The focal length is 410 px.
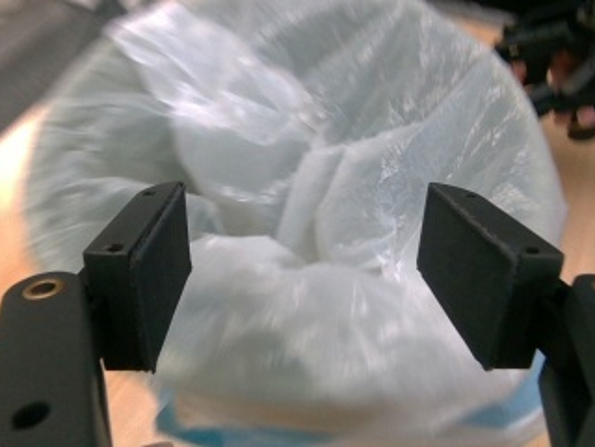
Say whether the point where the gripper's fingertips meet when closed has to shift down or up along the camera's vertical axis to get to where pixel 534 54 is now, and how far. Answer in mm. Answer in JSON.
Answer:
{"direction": "up", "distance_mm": 122}

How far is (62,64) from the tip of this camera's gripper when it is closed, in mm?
1729

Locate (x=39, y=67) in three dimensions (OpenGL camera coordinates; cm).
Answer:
(-95.9, 57.8, -145.5)

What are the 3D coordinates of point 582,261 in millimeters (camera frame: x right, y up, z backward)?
(243, -33, -350)

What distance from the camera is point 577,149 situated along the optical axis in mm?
412

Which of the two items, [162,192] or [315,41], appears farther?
[315,41]

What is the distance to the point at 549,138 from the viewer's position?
1.373ft

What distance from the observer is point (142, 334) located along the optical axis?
0.077 meters

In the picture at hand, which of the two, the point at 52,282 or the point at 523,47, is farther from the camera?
the point at 523,47

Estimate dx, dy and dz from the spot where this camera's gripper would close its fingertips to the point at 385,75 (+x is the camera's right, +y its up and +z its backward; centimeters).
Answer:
(4.8, 7.7, -11.7)

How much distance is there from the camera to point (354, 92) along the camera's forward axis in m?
0.232

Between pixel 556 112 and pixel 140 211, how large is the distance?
0.305 m

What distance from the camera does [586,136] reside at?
37.2 centimetres

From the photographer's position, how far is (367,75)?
228mm

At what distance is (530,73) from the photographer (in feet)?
1.056

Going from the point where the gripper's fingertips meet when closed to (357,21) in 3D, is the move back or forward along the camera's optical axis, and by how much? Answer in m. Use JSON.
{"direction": "forward", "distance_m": 0.115}

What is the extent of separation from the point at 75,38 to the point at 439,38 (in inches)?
68.98

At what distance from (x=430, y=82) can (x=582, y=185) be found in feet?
0.890

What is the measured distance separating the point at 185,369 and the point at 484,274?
10.0 centimetres

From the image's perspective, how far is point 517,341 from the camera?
0.265ft

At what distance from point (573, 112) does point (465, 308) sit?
0.285 metres

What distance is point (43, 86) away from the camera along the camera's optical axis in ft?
4.626

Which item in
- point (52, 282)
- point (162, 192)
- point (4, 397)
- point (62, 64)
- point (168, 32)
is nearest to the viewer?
point (4, 397)

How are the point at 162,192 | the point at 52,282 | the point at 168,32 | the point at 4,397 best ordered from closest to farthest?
the point at 4,397 < the point at 52,282 < the point at 162,192 < the point at 168,32

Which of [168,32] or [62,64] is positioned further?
[62,64]

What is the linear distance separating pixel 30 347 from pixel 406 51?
217 millimetres

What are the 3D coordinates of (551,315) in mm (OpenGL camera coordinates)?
(46, -17, -74)
